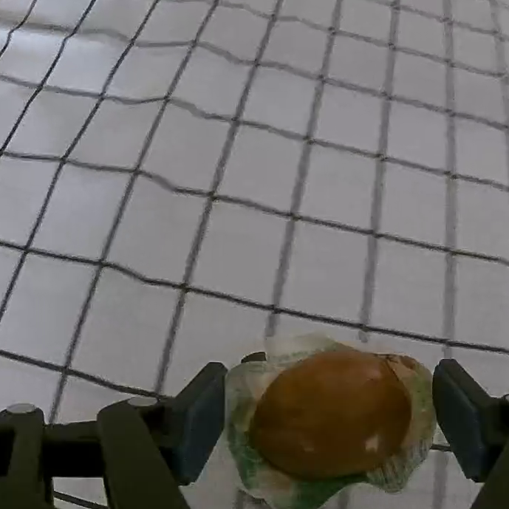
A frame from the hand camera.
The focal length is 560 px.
The range from the camera to the bun located at (335, 414) is 132 mm.
In reality, the bun located at (335, 414) is 40 mm wide.
